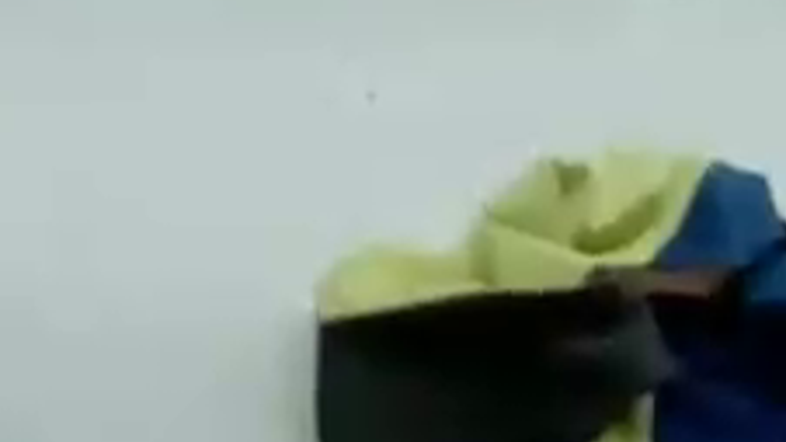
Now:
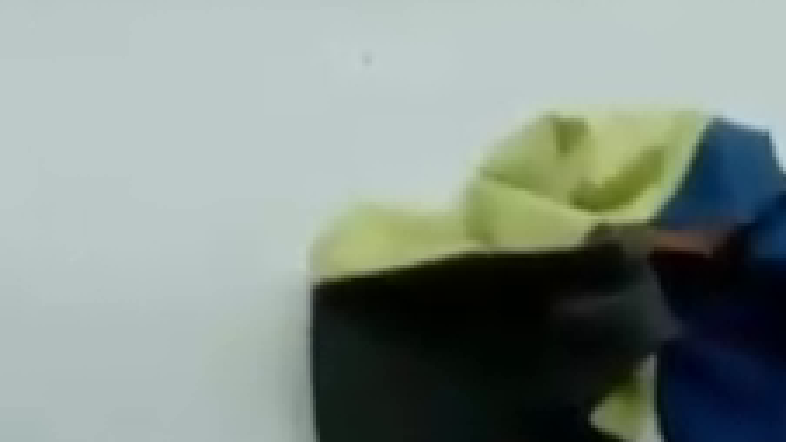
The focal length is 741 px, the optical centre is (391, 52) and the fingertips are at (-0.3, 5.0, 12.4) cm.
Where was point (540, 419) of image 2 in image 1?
out of view
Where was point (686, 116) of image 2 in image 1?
[685, 161]
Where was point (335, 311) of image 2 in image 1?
[342, 347]
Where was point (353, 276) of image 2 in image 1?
[360, 314]
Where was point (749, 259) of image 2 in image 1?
[745, 301]
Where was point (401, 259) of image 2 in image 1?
[408, 298]
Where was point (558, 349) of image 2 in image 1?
[557, 387]
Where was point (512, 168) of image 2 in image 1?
[516, 211]
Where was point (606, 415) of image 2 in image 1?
out of view
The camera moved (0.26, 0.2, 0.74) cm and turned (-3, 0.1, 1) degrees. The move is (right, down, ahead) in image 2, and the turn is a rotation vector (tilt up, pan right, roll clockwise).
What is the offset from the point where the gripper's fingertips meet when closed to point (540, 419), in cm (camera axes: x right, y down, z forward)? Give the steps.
In image 1: out of view, so can't triangulate
Depth ≈ 19.8 cm
Right of the camera ≈ 4.5 cm
Down from the camera ≈ 10.9 cm
Offset = (right, down, depth) − fingertips = (4.5, 10.9, 19.8) − (-0.3, 5.0, 12.4) = (4.8, 5.9, 7.4) cm
Would closing now pinch that exact spot? no
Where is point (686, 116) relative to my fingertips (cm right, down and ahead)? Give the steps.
In image 1: (685, 161)
Lens distortion: too large to triangulate
Depth ≈ 32.1 cm
Right of the camera ≈ 13.6 cm
Down from the camera ≈ 3.0 cm
Offset = (right, down, depth) − fingertips = (13.6, 3.0, 32.1) − (-0.3, 5.0, 12.4) = (13.9, -2.0, 19.7) cm
Would closing now pinch that exact spot? no
